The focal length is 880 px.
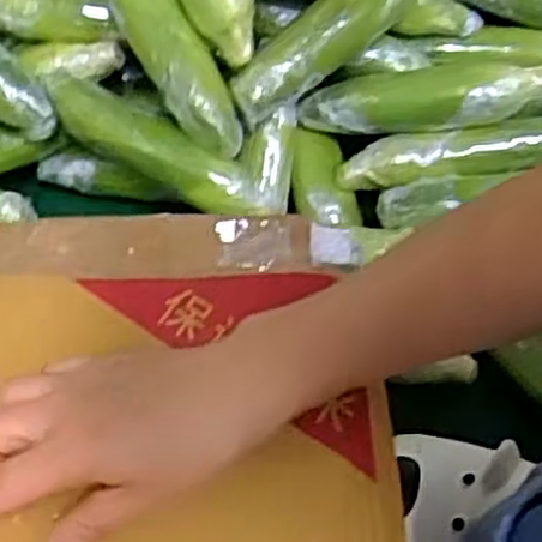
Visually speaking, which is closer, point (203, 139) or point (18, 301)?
point (18, 301)

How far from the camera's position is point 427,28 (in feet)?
2.722

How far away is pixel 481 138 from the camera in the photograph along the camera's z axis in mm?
793

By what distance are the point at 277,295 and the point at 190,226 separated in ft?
0.246

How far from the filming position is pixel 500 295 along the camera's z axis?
39.3 centimetres

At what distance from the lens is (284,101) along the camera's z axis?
0.745 meters

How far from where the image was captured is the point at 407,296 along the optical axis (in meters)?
0.383

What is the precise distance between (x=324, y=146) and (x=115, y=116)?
18.7 centimetres

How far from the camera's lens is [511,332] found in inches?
15.95

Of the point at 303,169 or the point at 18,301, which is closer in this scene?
the point at 18,301

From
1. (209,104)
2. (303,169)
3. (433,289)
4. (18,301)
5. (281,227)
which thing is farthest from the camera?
(303,169)

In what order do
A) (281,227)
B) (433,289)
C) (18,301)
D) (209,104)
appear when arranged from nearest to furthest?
(433,289) → (18,301) → (281,227) → (209,104)

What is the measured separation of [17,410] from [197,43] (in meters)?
0.431

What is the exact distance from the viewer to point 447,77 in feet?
2.523

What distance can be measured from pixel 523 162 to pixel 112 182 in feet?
1.237

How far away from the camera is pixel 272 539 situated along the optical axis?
15.56 inches

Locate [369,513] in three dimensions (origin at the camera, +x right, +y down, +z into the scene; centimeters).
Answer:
(4.5, 11.1, 40.6)

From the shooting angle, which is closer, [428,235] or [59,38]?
[428,235]

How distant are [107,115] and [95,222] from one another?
280mm

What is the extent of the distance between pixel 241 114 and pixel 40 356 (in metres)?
0.367

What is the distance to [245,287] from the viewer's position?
1.515 ft

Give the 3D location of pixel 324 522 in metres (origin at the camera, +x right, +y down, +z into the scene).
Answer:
(0.024, 0.114, 0.401)

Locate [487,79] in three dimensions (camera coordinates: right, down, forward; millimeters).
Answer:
(190, -168, 774)
